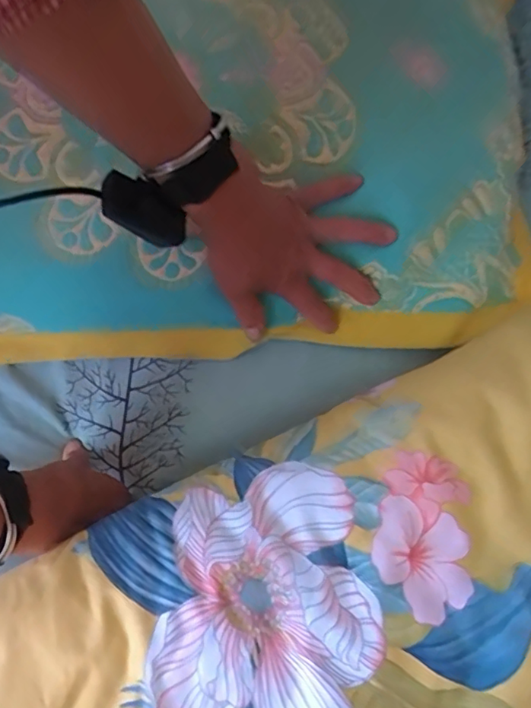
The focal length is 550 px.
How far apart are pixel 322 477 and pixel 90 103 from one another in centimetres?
29.4

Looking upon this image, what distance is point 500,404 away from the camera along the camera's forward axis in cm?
43.6

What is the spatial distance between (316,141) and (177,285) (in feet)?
0.53

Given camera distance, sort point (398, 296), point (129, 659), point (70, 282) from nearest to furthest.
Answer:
point (129, 659), point (70, 282), point (398, 296)

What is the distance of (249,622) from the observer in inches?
14.32

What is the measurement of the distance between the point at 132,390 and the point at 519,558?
33.6 cm

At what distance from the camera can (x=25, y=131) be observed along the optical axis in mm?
459

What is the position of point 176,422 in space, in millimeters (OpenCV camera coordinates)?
(-85, 65, 498)

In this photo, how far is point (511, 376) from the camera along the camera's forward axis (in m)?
0.44

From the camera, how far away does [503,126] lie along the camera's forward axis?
0.54m

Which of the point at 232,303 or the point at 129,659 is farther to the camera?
the point at 232,303

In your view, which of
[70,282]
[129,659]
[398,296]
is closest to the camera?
[129,659]

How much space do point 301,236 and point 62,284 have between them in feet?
0.67

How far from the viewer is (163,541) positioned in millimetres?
382

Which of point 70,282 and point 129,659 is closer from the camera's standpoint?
point 129,659

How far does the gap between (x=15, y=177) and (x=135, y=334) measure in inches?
6.39

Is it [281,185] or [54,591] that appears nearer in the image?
[54,591]

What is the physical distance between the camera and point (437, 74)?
50.5cm

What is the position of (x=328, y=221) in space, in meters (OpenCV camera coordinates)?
(0.045, -0.102, 0.471)

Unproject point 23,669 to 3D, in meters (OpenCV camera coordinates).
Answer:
(-0.159, 0.208, 0.323)

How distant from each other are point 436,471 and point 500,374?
3.55 inches

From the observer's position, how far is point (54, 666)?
1.069 feet

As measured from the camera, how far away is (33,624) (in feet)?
1.11
